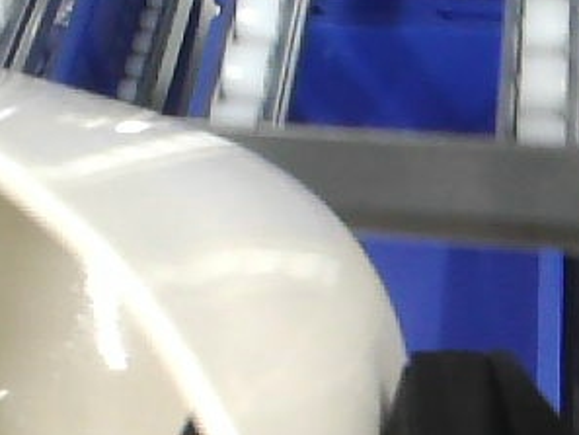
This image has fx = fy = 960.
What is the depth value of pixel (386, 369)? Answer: About 11.2 centimetres
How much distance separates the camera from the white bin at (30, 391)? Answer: About 18.5 centimetres
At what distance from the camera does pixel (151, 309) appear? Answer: About 8.2 centimetres
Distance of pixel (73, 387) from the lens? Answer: About 18.2 centimetres
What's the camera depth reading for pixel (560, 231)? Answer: About 47.1 centimetres
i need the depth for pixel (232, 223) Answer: About 10.5 centimetres
